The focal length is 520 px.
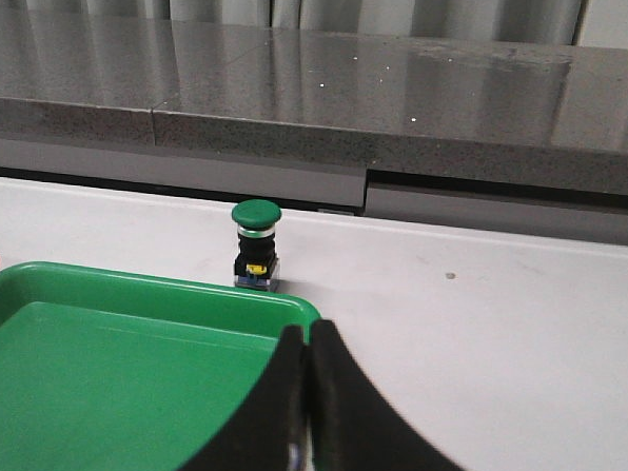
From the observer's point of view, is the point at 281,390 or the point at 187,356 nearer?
the point at 281,390

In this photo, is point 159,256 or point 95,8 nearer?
point 159,256

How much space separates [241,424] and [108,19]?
1122 millimetres

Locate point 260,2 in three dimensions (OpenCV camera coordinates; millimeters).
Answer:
(-108, -472, 1043)

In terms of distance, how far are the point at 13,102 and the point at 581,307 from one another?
0.582 metres

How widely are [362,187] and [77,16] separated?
82.4cm

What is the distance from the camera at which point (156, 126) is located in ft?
1.745

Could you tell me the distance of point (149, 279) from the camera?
0.395m

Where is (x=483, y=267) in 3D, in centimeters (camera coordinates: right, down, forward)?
(15.4, 2.9, 48.0)

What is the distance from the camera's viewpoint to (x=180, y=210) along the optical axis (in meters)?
0.551

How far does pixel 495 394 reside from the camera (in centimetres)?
34.8

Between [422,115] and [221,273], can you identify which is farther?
[422,115]

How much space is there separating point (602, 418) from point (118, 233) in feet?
1.393

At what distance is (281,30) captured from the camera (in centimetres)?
100.7

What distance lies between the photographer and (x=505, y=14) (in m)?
1.046

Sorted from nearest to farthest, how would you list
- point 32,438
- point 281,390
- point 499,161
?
point 281,390 < point 32,438 < point 499,161

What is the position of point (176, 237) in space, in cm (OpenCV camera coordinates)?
(-13.3, 0.2, 50.2)

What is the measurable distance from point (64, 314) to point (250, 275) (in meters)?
0.143

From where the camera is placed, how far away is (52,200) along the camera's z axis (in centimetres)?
55.7

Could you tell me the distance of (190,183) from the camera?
0.576 m

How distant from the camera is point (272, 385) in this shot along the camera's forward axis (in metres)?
0.087

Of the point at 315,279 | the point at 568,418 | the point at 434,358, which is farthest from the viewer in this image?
the point at 315,279

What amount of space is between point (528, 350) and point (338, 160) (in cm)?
24.4
